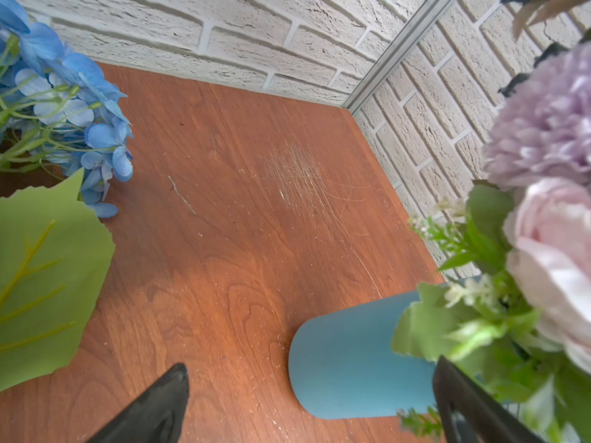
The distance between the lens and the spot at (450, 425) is 7.8cm.
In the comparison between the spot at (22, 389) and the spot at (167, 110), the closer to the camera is the spot at (22, 389).
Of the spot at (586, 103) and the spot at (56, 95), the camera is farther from the spot at (56, 95).
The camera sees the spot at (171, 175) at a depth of 30.8cm.
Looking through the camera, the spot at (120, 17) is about 32.7cm away.
